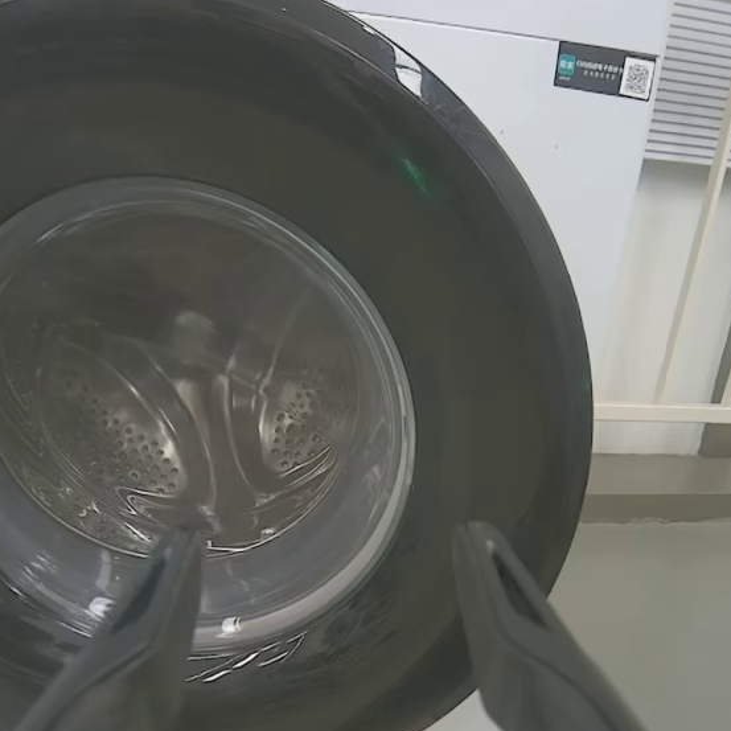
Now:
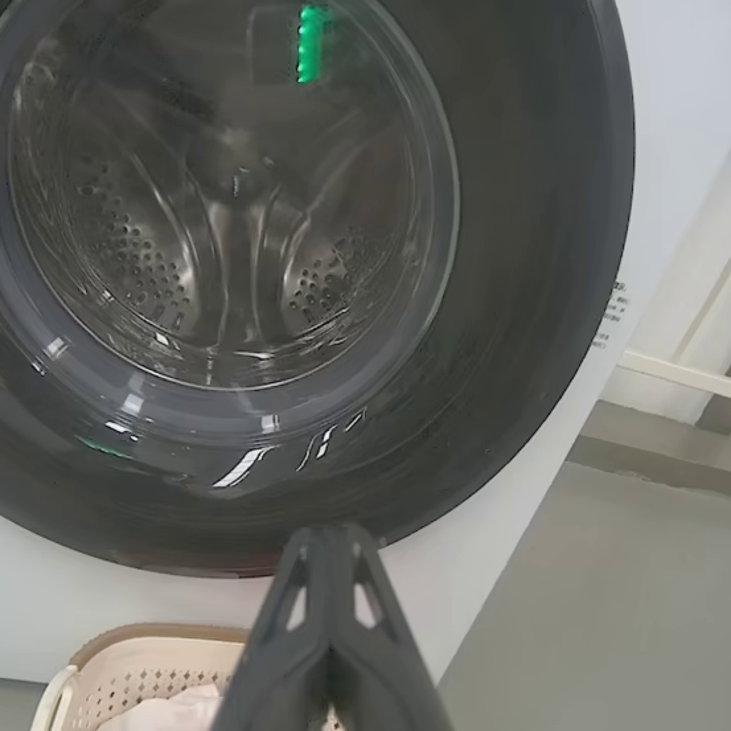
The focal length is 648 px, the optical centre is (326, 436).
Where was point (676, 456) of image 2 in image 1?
[686, 492]
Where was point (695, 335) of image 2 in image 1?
[670, 373]
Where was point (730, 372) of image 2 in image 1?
[714, 398]
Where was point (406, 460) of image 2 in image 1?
[403, 591]
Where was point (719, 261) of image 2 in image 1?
[672, 297]
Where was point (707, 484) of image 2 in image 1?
[728, 510]
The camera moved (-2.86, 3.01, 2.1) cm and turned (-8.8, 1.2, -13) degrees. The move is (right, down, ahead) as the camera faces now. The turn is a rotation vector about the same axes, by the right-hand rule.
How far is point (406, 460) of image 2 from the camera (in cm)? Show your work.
Match in image 1: (403, 591)
Lens distortion: small
Corrected for the turn = (403, 591) rotated by (8.8, -1.2, 13) degrees = (363, 501)
Shift in x = 363 - 406 = -43 px
Pixels from centre = 363 - 326 = 37 px
Depth = (focal length * move right - pixels from centre * move ahead) / shift = (648 * (-2.86) - 37 * 2.1) / (-43) = (-1853.28 - 77.7) / (-43) = -1930.98 / (-43) = 44.9 cm
